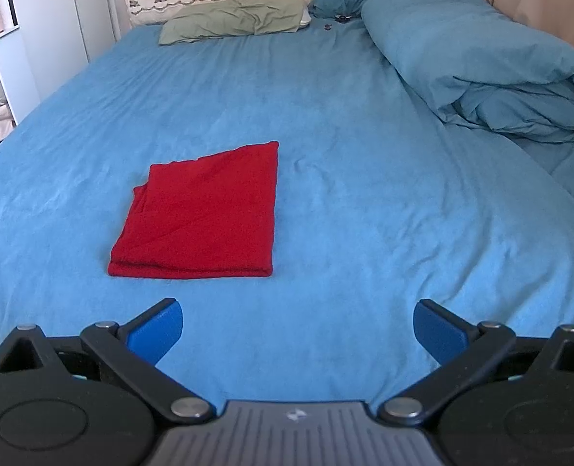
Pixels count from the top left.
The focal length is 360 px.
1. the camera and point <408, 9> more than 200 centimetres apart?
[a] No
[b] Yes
a
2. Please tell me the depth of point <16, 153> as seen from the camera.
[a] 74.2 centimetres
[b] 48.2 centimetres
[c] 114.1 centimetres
a
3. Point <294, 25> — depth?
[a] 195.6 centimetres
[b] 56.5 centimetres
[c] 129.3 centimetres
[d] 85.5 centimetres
c
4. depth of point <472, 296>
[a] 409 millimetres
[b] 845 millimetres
a
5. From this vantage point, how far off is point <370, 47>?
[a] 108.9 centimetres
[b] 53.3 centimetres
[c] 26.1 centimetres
a
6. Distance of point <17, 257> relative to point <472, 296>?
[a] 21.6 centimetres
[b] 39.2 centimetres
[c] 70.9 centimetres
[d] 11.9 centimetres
c
